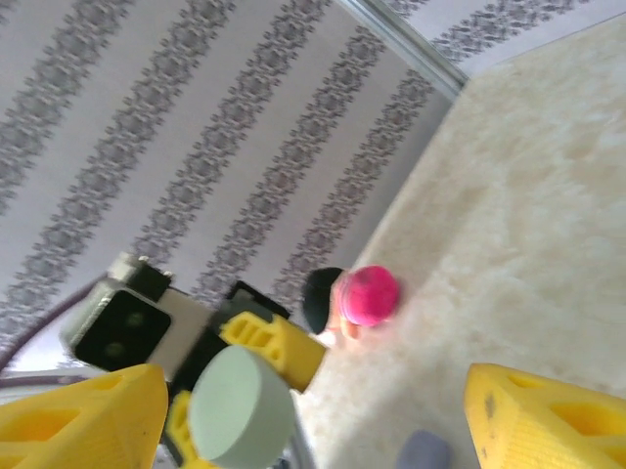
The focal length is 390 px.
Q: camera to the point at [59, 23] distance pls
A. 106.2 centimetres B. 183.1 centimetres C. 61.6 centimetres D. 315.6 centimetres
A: C
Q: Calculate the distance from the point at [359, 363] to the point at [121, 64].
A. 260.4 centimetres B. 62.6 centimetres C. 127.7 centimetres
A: B
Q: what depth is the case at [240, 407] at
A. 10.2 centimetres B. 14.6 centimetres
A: B
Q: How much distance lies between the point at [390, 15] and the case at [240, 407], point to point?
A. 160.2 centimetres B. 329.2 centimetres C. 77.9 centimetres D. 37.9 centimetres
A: C
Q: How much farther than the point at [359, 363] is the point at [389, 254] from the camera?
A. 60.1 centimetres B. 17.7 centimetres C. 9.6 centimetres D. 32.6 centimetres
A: C
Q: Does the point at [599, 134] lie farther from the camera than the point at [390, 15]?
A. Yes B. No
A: B
